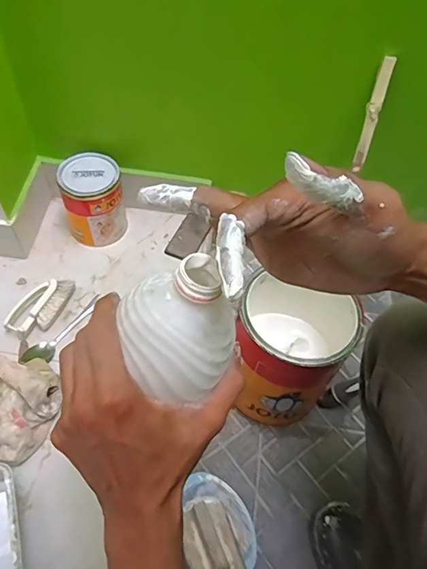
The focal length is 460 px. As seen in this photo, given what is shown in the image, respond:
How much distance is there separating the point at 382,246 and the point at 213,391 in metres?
0.15

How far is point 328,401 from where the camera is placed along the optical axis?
0.79 metres

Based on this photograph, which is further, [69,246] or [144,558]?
[69,246]

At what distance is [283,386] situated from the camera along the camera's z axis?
650mm

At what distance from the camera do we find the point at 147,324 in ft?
0.93

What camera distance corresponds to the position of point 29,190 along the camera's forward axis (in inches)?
32.71

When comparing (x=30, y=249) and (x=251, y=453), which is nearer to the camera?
(x=251, y=453)

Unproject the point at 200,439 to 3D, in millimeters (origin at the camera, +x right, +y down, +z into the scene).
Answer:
(-9, 106, 310)

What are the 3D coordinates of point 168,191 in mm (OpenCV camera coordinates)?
(-31, -65, 321)

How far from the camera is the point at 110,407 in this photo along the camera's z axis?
0.28m

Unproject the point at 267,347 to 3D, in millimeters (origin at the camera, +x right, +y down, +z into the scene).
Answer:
(71, 83, 595)

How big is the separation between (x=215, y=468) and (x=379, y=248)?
57.1cm

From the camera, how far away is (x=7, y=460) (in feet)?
1.99

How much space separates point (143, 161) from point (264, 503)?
617mm

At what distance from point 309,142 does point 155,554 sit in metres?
0.69

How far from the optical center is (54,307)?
0.75m

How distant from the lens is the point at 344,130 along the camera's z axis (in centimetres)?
76.4

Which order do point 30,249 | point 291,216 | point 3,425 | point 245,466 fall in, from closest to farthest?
1. point 291,216
2. point 3,425
3. point 245,466
4. point 30,249

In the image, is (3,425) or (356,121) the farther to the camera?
(356,121)

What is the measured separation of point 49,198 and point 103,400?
718 mm

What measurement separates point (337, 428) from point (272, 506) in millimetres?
176

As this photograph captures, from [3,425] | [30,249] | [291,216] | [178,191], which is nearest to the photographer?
[291,216]

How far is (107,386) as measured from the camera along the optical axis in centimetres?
28.0
